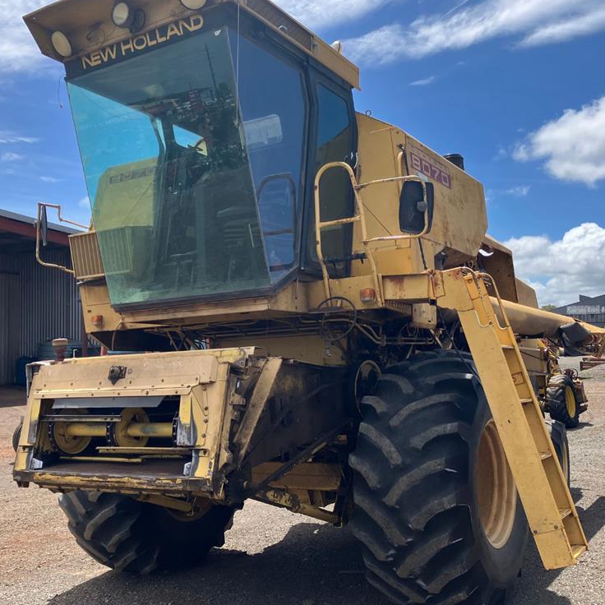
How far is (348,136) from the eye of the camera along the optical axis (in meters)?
5.41

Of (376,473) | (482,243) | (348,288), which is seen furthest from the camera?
(482,243)

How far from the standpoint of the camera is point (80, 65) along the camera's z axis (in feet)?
15.9

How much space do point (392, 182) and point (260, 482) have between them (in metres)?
2.54

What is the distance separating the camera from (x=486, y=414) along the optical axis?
170 inches

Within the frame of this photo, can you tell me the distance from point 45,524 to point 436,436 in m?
4.73

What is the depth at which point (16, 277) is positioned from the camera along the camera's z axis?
24.1 metres

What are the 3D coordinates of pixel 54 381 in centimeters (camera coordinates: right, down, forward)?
(-147, 47, 416)

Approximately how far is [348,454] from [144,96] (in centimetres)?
276

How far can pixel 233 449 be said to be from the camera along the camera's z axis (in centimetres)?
362

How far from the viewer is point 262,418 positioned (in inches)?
151

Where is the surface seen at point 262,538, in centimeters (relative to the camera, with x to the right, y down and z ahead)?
(-35, 208, 619)

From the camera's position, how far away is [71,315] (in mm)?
23384

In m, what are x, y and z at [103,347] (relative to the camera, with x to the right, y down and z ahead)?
(-1.69, 0.38, 5.97)

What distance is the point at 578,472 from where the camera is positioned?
8535mm

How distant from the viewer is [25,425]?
13.3 ft

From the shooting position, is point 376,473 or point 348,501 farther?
point 348,501

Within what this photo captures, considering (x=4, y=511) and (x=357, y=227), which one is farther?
(x=4, y=511)

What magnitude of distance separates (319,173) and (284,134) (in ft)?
1.18

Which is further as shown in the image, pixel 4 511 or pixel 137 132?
pixel 4 511

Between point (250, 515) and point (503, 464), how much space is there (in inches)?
124

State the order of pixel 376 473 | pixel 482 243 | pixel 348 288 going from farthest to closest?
pixel 482 243
pixel 348 288
pixel 376 473

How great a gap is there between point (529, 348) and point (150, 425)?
19.3 feet
